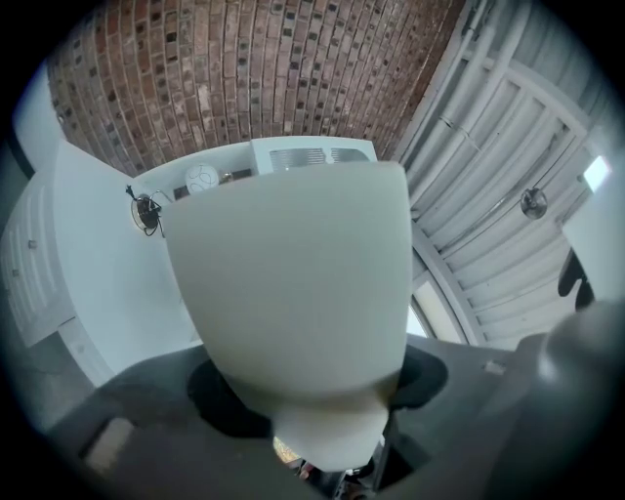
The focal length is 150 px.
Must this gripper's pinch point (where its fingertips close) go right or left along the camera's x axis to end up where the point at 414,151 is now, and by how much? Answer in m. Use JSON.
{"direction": "right", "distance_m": 0.818}

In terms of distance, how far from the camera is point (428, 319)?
52.43 inches

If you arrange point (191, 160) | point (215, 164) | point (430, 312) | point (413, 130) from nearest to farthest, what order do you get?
point (191, 160)
point (215, 164)
point (413, 130)
point (430, 312)

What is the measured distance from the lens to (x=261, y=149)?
0.478m

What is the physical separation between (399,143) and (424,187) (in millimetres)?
455

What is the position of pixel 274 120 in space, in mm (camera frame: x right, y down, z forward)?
(-203, -671, 595)

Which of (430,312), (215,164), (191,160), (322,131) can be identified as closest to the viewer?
(191,160)

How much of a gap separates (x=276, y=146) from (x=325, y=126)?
45.8 centimetres

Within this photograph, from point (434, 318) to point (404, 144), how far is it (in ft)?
5.775

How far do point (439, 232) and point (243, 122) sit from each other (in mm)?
1881

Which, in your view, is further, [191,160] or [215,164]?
[215,164]

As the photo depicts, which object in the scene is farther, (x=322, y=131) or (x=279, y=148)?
(x=322, y=131)

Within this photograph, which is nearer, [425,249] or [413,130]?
[413,130]

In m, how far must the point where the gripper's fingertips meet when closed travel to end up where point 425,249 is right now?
1.665

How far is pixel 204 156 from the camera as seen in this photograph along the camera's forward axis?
0.418 meters

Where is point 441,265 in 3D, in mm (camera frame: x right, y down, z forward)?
(1329, 145, 1255)

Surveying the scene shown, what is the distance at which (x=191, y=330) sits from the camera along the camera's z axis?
480 mm

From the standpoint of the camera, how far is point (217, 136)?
531 mm

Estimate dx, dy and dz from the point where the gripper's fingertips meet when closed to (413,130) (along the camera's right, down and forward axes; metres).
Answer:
(0.796, -1.037, 0.748)

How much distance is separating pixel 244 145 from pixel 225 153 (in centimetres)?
8.3

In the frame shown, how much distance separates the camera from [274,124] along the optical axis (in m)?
0.613

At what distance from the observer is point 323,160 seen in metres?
0.585

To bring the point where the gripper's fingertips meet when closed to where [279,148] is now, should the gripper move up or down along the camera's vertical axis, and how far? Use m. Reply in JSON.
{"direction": "up", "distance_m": 0.457}

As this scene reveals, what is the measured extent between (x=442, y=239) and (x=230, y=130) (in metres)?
1.985

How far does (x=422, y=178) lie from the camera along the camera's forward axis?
96.6cm

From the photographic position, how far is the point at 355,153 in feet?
2.123

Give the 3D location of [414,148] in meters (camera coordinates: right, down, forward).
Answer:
(0.826, -0.847, 0.933)
